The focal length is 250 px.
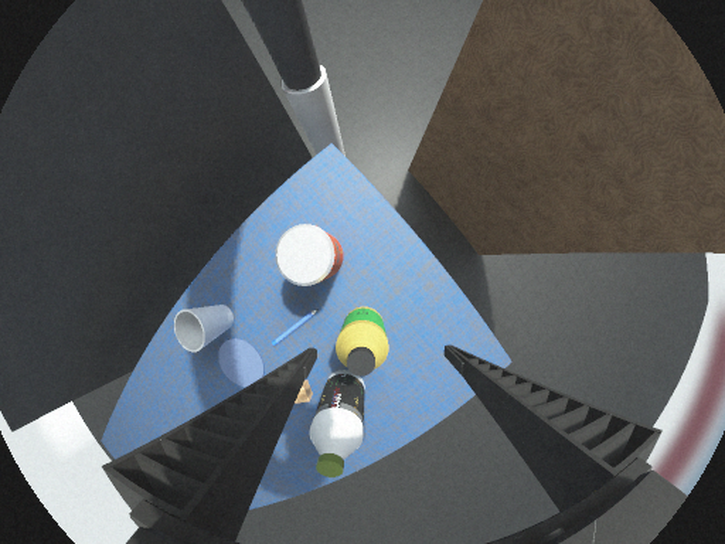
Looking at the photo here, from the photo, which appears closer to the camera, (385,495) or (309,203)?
(309,203)

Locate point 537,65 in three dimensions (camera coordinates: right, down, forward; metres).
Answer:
(0.292, -0.344, 0.231)

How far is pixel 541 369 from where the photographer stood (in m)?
1.15

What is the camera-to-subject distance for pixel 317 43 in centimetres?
107.9

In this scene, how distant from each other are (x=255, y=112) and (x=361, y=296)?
483 millimetres

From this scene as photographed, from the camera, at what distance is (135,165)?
0.968 ft

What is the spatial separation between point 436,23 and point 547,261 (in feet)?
5.84

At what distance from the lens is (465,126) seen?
54.0 cm

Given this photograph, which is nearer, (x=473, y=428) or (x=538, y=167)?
(x=538, y=167)

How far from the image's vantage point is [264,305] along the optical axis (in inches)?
15.70

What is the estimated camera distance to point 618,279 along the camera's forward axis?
3.625ft

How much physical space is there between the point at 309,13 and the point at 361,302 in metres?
2.10

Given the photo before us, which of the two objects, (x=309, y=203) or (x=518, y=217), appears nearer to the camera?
(x=309, y=203)

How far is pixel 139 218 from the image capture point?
405mm

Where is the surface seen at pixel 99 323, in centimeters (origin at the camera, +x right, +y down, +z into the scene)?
(-87.8, 17.3, 46.9)

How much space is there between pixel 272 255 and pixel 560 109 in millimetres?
575

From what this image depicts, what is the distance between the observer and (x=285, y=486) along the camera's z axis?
423 millimetres
